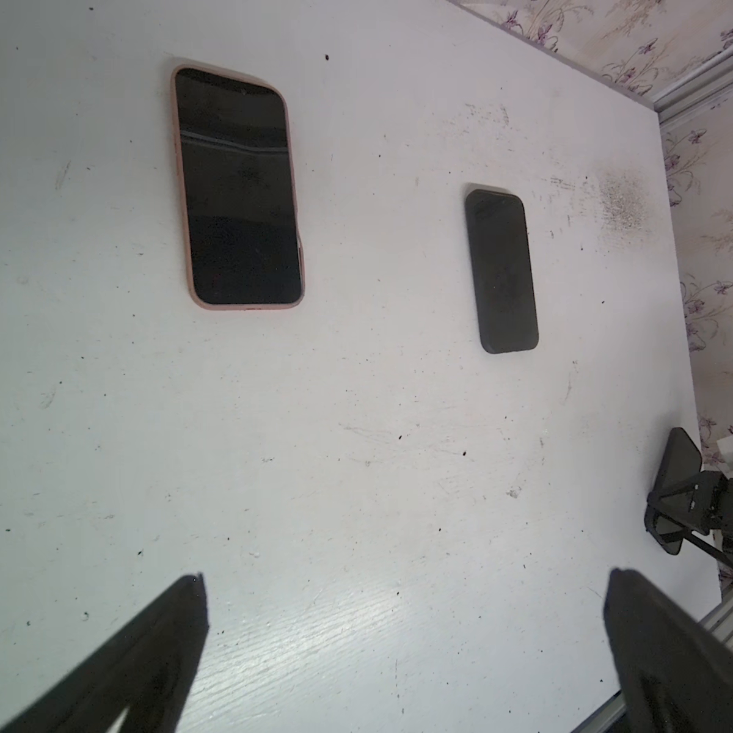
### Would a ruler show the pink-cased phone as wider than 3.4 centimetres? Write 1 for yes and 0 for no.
1

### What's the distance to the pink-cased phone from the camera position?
It's roughly 27.8 centimetres from the lens.

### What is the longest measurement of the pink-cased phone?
close to 14.9 centimetres

